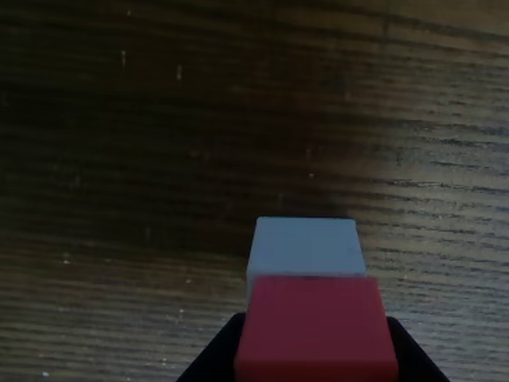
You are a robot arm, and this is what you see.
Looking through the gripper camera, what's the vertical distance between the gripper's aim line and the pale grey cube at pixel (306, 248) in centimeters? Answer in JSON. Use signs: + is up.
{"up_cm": 1.5}

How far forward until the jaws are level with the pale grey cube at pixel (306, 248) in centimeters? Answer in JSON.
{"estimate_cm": 1.3}

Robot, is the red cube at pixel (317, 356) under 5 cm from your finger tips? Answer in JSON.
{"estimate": true}

